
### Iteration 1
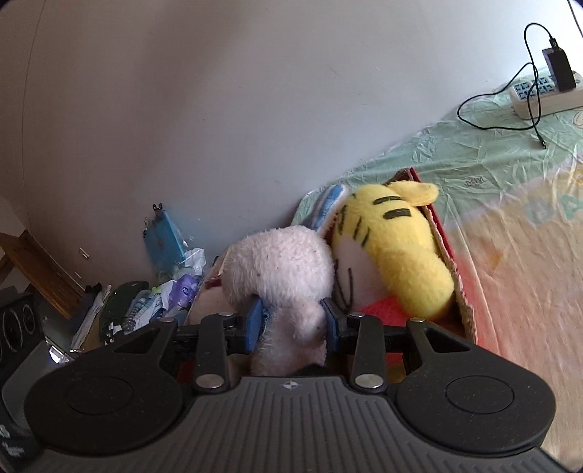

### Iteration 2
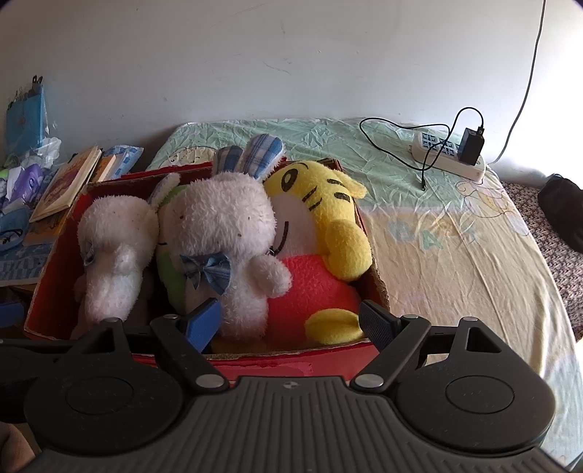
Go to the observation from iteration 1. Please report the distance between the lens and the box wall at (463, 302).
4.0 inches
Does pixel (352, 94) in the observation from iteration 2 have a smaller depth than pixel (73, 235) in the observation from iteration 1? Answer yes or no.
Yes
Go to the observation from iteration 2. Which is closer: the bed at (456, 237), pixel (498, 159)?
The bed at (456, 237)
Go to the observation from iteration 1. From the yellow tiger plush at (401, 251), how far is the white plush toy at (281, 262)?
2.6 inches
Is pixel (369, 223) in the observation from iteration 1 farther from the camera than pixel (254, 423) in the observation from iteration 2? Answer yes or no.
Yes
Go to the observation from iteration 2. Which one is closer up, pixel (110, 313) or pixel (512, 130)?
Pixel (110, 313)
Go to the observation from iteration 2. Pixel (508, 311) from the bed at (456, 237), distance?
5.7 inches
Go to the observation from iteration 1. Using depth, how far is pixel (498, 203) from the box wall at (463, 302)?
9.7 inches
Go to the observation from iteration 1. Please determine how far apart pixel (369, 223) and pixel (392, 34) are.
19.4 inches
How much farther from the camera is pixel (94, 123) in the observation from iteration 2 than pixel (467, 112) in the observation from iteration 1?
5.8 inches
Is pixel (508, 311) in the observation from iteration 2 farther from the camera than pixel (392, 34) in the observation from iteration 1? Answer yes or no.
No
